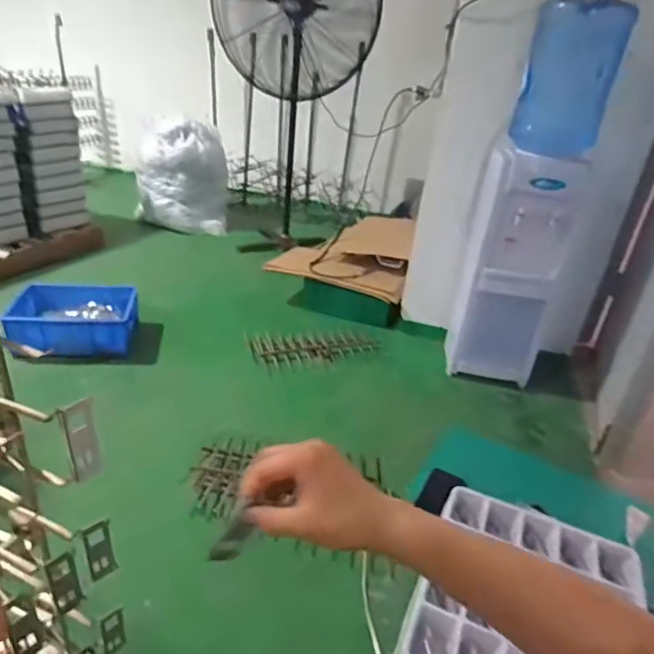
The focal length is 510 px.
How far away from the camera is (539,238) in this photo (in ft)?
5.070

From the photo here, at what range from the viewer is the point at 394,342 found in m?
1.877

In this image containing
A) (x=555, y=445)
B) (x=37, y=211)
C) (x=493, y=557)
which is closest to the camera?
(x=493, y=557)

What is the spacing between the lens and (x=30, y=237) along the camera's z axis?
2267 mm

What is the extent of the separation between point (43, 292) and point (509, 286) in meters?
1.591

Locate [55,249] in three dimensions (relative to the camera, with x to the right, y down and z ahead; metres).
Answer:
(-1.199, -0.336, 2.228)

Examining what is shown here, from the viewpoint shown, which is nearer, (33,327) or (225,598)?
(225,598)

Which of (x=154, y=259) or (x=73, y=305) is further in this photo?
(x=154, y=259)

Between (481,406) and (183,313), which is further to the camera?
(183,313)

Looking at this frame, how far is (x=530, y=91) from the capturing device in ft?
4.753

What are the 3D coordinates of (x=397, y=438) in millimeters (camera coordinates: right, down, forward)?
(234, 377, 1719)

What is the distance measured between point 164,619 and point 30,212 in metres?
1.980

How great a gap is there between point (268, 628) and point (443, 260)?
1449 mm

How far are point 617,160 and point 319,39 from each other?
1.410 m

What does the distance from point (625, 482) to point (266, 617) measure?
4.122 feet

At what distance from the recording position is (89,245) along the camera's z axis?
7.700ft

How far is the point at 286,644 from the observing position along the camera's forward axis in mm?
900

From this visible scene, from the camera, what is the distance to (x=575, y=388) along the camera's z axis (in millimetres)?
1889

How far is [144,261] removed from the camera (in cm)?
203.1

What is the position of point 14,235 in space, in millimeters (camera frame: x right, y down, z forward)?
(-1375, -398, 2219)

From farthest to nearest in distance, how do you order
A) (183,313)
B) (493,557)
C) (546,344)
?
(183,313) → (546,344) → (493,557)

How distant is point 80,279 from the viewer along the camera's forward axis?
77.52 inches

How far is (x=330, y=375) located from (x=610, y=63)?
1.182 m
